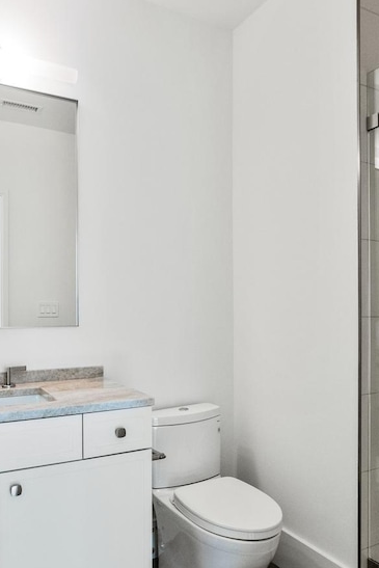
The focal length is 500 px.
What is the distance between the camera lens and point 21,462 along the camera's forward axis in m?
1.53

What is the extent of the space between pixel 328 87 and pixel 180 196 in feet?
2.69

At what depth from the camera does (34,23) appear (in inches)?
85.3

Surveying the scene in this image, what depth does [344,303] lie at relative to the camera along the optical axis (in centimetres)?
197

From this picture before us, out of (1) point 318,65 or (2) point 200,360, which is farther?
(2) point 200,360

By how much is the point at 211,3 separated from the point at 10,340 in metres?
1.83

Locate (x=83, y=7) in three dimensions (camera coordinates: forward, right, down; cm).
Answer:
(228, -46, -121)

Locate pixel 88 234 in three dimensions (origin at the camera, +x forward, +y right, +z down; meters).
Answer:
(2.23, -0.44, -0.21)

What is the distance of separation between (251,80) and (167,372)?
4.93 feet

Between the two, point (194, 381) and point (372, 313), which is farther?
point (194, 381)

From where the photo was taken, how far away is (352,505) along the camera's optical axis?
1872 millimetres

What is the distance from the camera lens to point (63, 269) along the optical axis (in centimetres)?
217

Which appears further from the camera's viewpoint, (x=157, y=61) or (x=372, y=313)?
(x=157, y=61)

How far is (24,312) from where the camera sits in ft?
6.81

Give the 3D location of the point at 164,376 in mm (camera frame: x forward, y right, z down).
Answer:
(2387, -119, 447)

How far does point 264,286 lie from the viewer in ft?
7.96

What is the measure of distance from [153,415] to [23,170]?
1.18 m

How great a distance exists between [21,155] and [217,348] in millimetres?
1290

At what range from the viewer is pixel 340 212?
2.00m

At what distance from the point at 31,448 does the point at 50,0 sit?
72.2 inches

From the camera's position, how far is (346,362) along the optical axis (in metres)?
1.94
